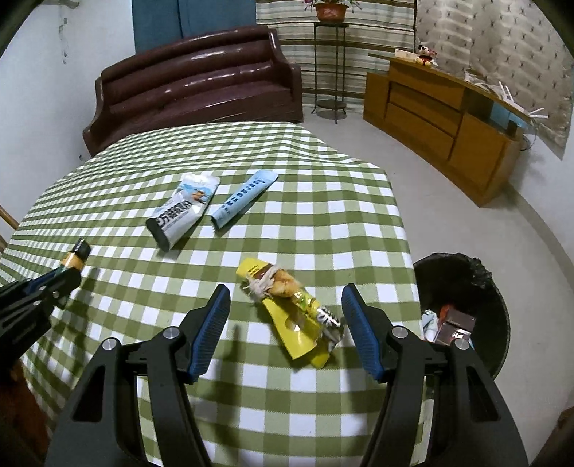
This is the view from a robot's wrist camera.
> How far does the grey-white pouch at <183, 211> lie from the point of view of this shot? Reply in plain English.
The depth is 18.2 centimetres.
> Estimate the distance from the camera to the light blue sachet at <243, 200>. Reply in plain English.
Depth: 19.5 centimetres.
> What distance is the black-lined trash bin at <465, 267> from the camera at? Reply in plain English.
Roughly 26.4 centimetres.
> Estimate the distance that separates the grey-white pouch at <183, 211> and the crumpled yellow snack wrapper at <294, 318>. Reply in plain English.
Looks like 13.2 centimetres.
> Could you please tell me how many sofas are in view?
There is one sofa in view.
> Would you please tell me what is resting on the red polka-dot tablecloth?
The tablecloth is actually green-and-white checked; wrappers are resting on it.
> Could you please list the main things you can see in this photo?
I can see a table with a checked cloth, several wrappers, a dark red sofa, a wooden cabinet, a black bin, a potted plant on a stand and black gripper fingers.
